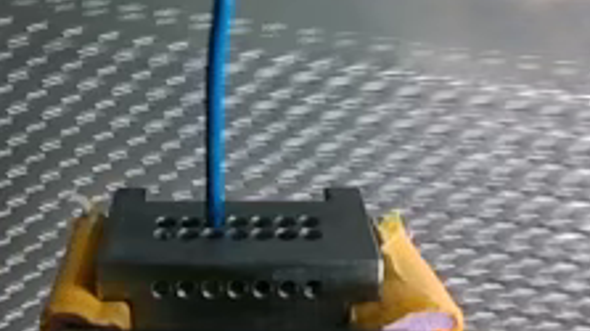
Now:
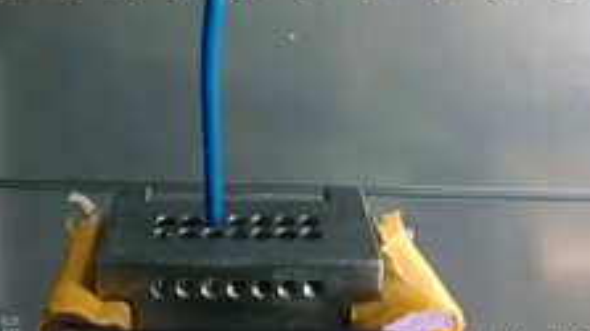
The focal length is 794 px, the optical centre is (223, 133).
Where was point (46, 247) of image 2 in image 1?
out of view
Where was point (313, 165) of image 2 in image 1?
out of view
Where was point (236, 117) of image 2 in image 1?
out of view
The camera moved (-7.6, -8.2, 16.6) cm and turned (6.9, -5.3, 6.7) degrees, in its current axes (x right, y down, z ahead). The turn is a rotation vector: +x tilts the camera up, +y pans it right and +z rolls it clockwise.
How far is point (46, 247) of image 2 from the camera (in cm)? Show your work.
In image 1: out of view, so can't triangulate
Estimated depth ≈ 29.0 cm
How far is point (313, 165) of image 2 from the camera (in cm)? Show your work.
In image 1: out of view, so can't triangulate
Estimated depth ≈ 27.2 cm
